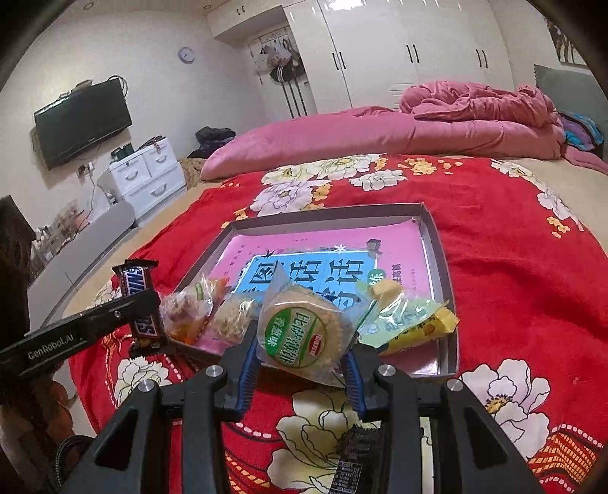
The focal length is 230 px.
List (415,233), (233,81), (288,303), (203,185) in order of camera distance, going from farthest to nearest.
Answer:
(233,81) > (203,185) > (415,233) > (288,303)

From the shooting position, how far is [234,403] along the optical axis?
65 millimetres

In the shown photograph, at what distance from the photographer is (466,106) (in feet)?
1.429

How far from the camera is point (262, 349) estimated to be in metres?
0.093

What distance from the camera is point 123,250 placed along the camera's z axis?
57.5cm

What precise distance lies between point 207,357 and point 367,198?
316mm

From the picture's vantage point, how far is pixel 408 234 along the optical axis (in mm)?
263

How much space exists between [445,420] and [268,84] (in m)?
3.697

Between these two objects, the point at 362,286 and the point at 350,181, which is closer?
the point at 362,286

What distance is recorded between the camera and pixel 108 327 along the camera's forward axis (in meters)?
0.106

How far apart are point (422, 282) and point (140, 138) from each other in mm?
2168

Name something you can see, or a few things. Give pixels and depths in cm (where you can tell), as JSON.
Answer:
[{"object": "dark green packet", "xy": [353, 467]}, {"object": "round biscuit packet", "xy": [300, 334], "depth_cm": 8.9}, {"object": "wall television", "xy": [83, 121]}, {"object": "green-yellow packet", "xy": [414, 323], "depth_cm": 15.3}]

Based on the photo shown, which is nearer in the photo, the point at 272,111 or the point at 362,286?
the point at 362,286

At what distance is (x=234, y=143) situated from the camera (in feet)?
2.590

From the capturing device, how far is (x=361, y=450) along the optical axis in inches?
4.19

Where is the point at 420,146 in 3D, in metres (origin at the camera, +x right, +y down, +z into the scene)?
(0.321, -0.321, 0.511)

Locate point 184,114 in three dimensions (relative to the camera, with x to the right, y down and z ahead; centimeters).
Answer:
(-116.6, -150.6, 175.1)

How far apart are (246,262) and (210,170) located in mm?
685
